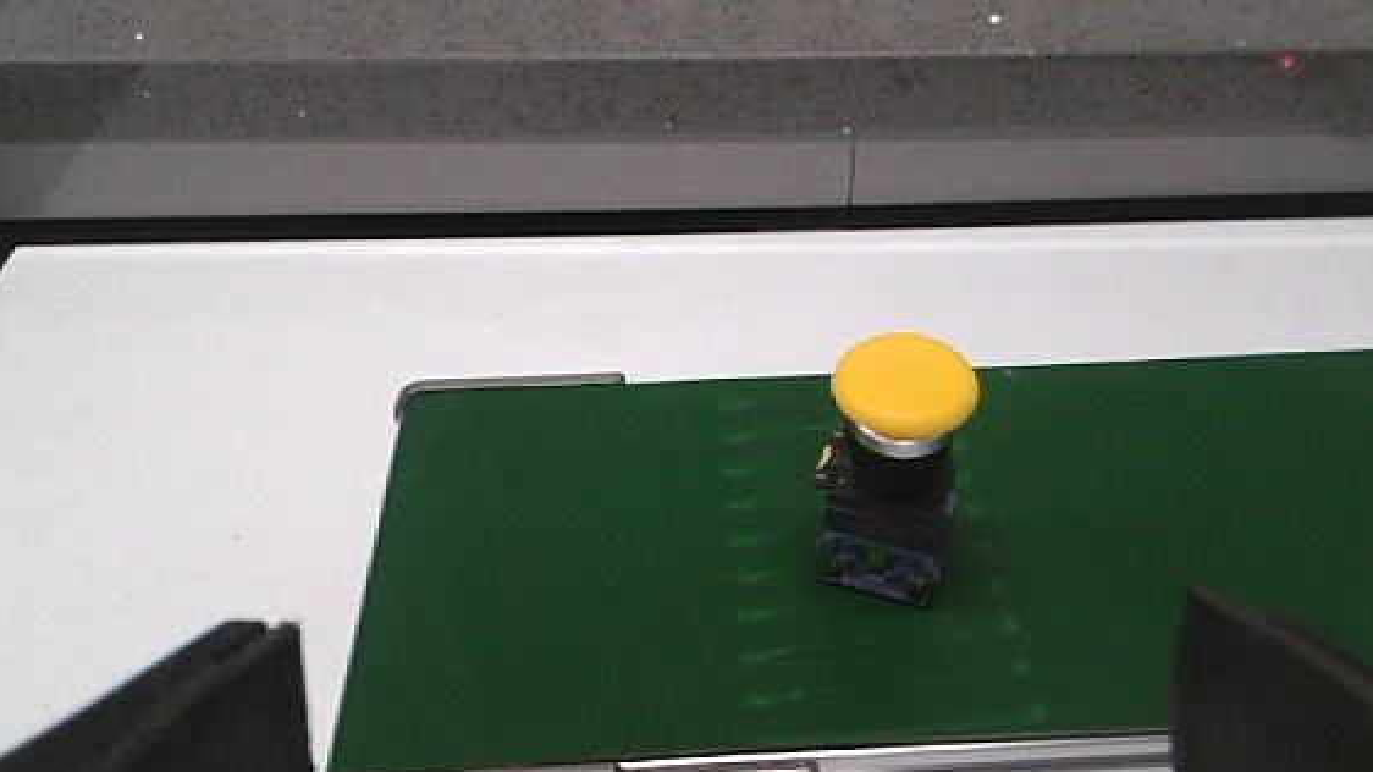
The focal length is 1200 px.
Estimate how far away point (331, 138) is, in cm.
56.5
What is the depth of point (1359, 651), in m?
0.34
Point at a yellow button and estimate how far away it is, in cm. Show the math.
Location: (902, 384)
Opposite edges: (834, 386), (978, 386)
Size in pixels = 978 − 834 = 144 px
True size ≈ 3.7 cm
Depth = focal length × true size / size in pixels = 1200 × 3.7 / 144 = 30.8 cm
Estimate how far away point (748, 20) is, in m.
0.56
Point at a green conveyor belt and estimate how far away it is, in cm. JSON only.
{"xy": [594, 592], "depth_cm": 35.4}
